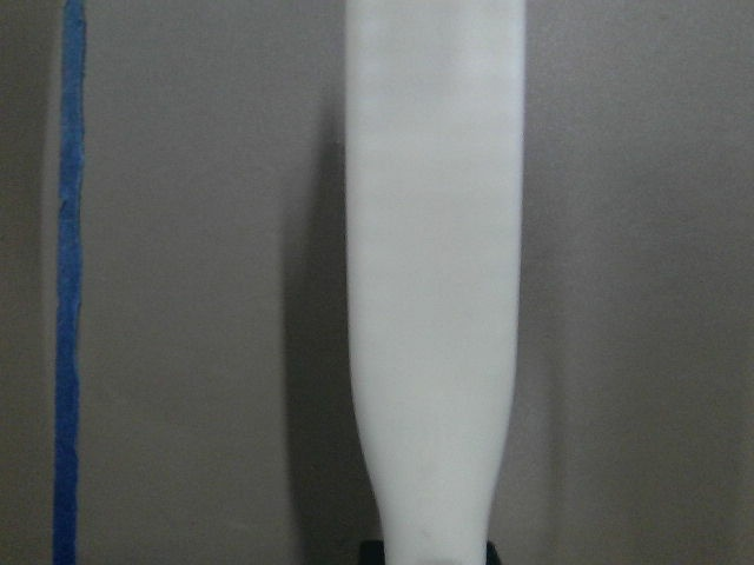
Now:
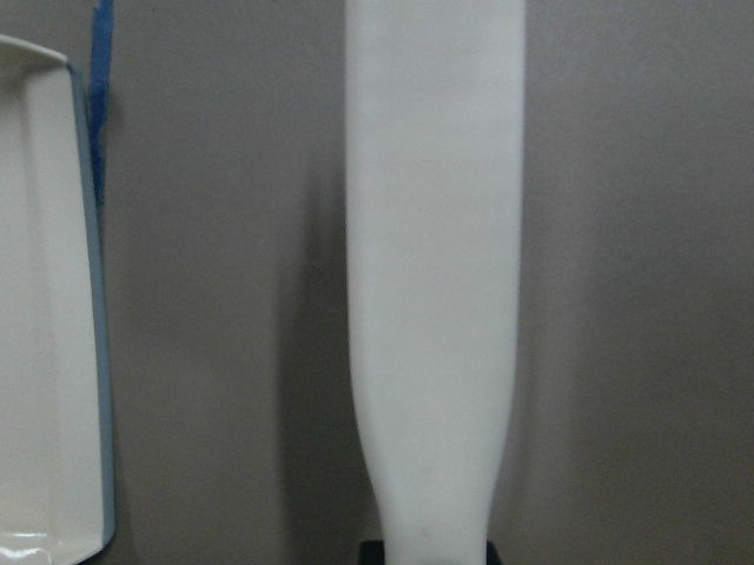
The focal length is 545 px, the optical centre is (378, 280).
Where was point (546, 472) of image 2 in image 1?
[609, 378]
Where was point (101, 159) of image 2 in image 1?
[82, 24]
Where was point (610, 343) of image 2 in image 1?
[680, 227]
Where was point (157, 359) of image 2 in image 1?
[153, 260]
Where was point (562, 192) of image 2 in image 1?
[623, 53]
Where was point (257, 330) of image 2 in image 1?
[271, 222]
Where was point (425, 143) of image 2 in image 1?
moved
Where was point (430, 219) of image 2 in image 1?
moved
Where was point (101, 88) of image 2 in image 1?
out of view
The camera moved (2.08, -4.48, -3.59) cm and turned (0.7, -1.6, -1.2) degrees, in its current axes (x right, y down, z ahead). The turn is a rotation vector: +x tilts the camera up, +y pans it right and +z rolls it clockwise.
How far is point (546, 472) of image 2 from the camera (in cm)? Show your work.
In image 1: (609, 378)
Lens distortion: small
With the camera's turn undone = (609, 378) rotated by (-0.7, 1.6, 1.2) degrees = (626, 391)
Parallax in y = 391 − 472 = -81 px
Pixels from centre = 391 − 280 = 111 px
Depth = (focal length × move down − pixels from centre × move ahead) / parallax = (545 × (-4.48) − 111 × (-3.59)) / (-81) = (-2441.6 − (-398.49)) / (-81) = -2043.11 / (-81) = 25.2 cm
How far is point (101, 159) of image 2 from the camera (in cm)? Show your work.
In image 1: (82, 24)
Lens distortion: small
With the camera's turn undone = (82, 24) rotated by (-0.7, 1.6, 1.2) degrees = (108, 30)
Parallax in y = 30 − 159 = -129 px
Pixels from centre = 30 − 280 = -250 px
Depth = (focal length × move down − pixels from centre × move ahead) / parallax = (545 × (-4.48) − (-250) × (-3.59)) / (-129) = (-2441.6 − 897.5) / (-129) = -3339.1 / (-129) = 25.9 cm
